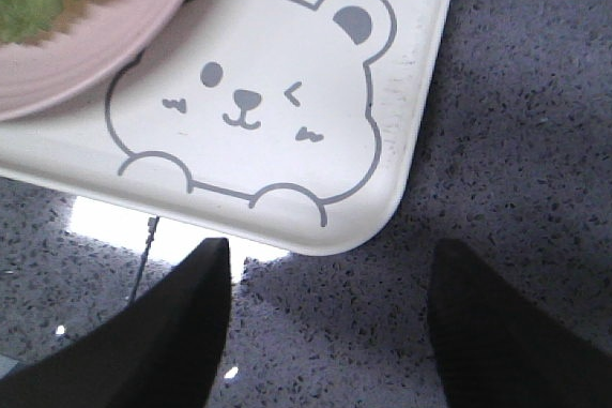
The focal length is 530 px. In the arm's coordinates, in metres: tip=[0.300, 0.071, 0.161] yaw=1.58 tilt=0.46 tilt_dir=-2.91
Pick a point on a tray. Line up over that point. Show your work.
Tray: at (263, 123)
Going straight down, the gripper lands at: (351, 245)
Error right in the picture ≈ -0.038 m
Error up in the picture ≈ 0.046 m
Picture right, in the arm's axes = (cos(yaw), sin(yaw)) = (cos(1.58), sin(1.58)) = (-0.009, 1.000)
Picture up, in the arm's axes = (-sin(yaw), cos(yaw)) = (-1.000, -0.009)
Move = error right * picture right + error up * picture up = -0.038 * (-0.009, 1.000) + 0.046 * (-1.000, -0.009) = (-0.046, -0.038) m
New position = tip + move = (0.300, 0.071) + (-0.046, -0.038) = (0.254, 0.033) m
Length of the move = sqrt((-0.046)^2 + (-0.038)^2) = 0.060 m
Lined up already (within 0.02 m)? 0.060 >= 0.02, so no
